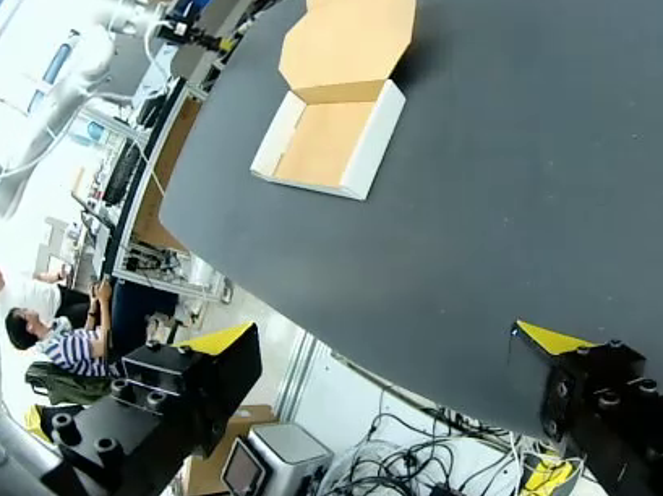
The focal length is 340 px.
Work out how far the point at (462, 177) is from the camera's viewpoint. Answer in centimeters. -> 30.7 cm.
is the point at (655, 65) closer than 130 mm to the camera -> No.
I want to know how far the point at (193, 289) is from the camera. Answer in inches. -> 67.1 in.
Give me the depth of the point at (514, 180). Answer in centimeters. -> 27.1 cm.
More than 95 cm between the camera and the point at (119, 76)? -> Yes.
